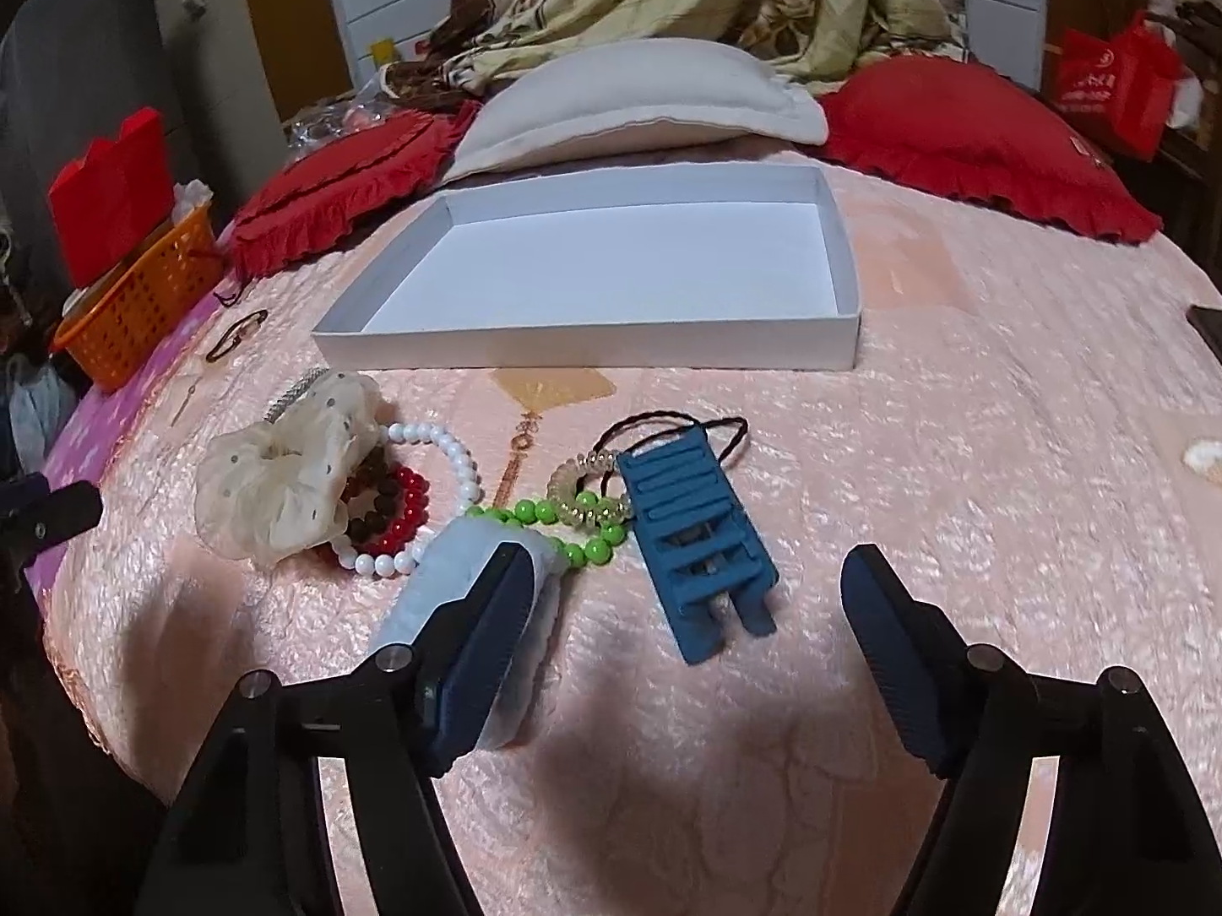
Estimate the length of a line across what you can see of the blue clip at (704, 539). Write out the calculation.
Physical size ≈ 3.2 cm
Endpoints: (646, 563), (749, 522)
Size in pixels = sqrt((749 - 646)^2 + (563 - 522)^2) = 111 px
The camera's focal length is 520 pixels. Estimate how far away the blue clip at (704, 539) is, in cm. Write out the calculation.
Distance = focal length * physical size / size in pixels = 520 * 3.2 / 111 = 15.0 cm
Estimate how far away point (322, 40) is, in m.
0.88
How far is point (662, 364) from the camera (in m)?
0.26
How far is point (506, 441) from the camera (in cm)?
24.0
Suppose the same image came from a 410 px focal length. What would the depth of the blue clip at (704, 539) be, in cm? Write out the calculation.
Distance = focal length * physical size / size in pixels = 410 * 3.2 / 111 = 11.8 cm
